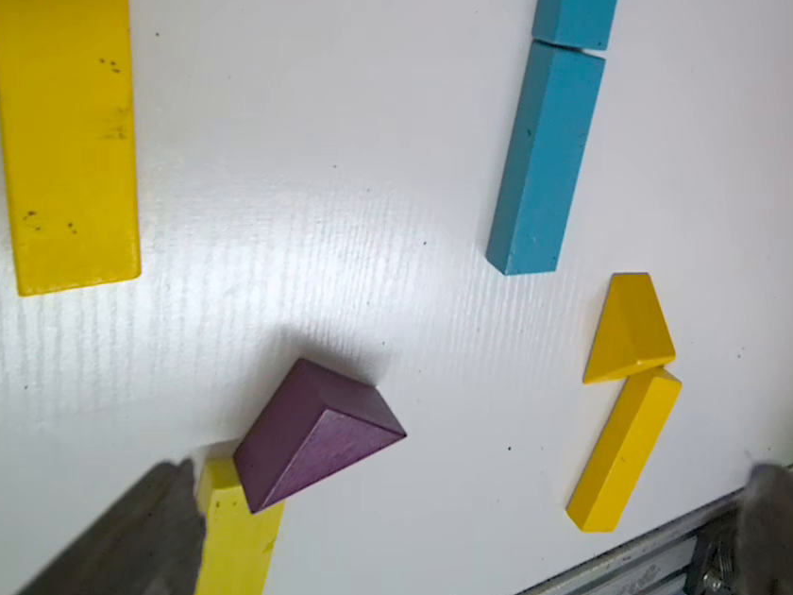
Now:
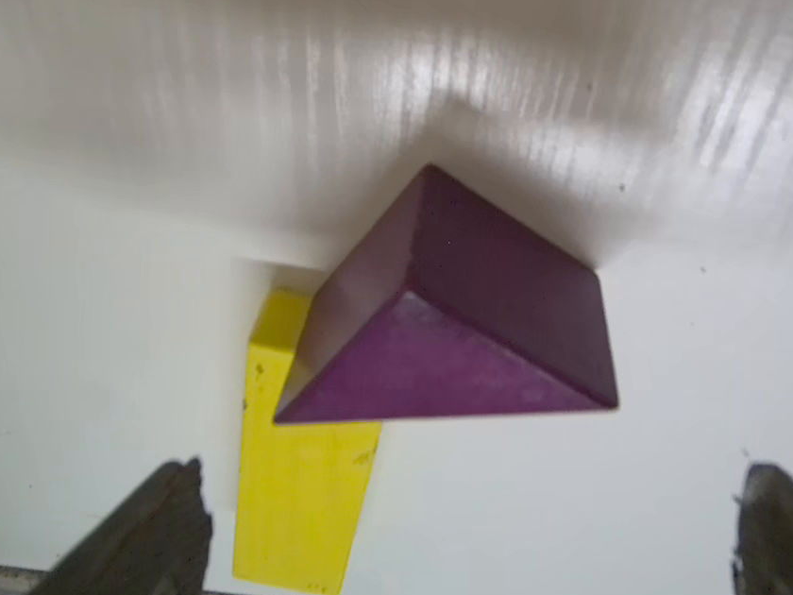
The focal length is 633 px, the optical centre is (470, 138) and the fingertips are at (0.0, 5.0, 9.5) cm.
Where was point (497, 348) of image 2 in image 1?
[360, 423]
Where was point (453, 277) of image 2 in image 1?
[334, 400]
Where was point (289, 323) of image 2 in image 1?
[226, 474]
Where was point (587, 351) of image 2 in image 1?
[389, 416]
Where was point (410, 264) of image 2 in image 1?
[317, 399]
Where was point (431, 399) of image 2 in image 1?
[332, 463]
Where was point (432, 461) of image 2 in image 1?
[306, 535]
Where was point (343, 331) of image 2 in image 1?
[284, 447]
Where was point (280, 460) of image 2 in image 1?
[220, 571]
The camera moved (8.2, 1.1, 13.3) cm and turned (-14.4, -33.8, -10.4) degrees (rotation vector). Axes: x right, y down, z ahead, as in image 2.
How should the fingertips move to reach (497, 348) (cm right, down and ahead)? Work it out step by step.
In image 1: (360, 423)
Lens distortion: small
Without the rotation = (360, 423) rotated by (14.4, 33.8, 10.4) degrees = (708, 266)
Disparity in x = 708 - 497 = 211 px
Pixels from centre = 708 - 470 = 238 px
Depth = (focal length * move right - pixels from centre * move ahead) / disparity = (633 * 8.2 - 238 * 13.3) / 211 = (5190.6 - 3165.4) / 211 = 2025.2 / 211 = 9.6 cm
Right of the camera ≈ 0.4 cm
Down from the camera ≈ 3.0 cm
Offset = (right, down, depth) - fingertips = (0.4, 3.0, 9.6) - (0.0, 5.0, 9.5) = (0.4, -2.0, 0.1) cm
Is that point where the fingertips would close? no
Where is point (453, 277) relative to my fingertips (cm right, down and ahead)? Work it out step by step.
In image 1: (334, 400)
Lens distortion: small
Without the rotation = (334, 400) rotated by (14.4, 33.8, 10.4) degrees = (687, 237)
Disparity in x = 687 - 453 = 234 px
Pixels from centre = 687 - 470 = 217 px
Depth = (focal length * move right - pixels from centre * move ahead) / disparity = (633 * 8.2 - 217 * 13.3) / 234 = (5190.6 - 2886.1) / 234 = 2304.5 / 234 = 9.8 cm
Right of the camera ≈ -0.3 cm
Down from the camera ≈ 2.0 cm
Offset = (right, down, depth) - fingertips = (-0.3, 2.0, 9.8) - (0.0, 5.0, 9.5) = (-0.3, -3.0, 0.3) cm
Is that point where the fingertips would close? no
